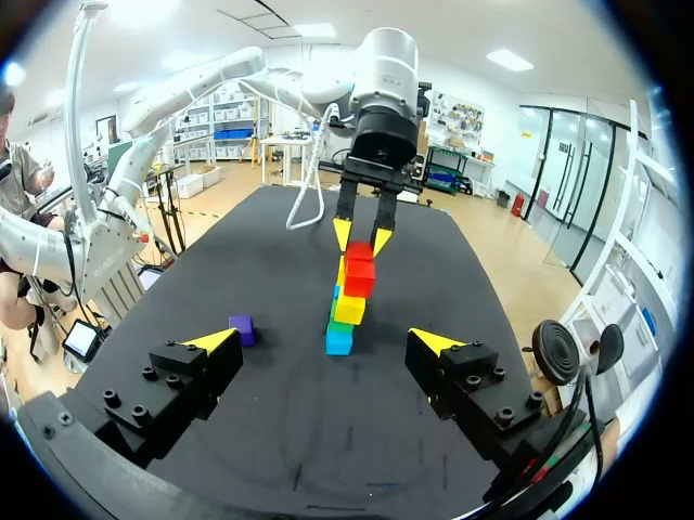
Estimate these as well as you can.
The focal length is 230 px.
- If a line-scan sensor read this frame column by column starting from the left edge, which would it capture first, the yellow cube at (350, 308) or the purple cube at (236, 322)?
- The purple cube.
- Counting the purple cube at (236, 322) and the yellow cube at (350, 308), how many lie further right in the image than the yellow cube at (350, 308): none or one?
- None.
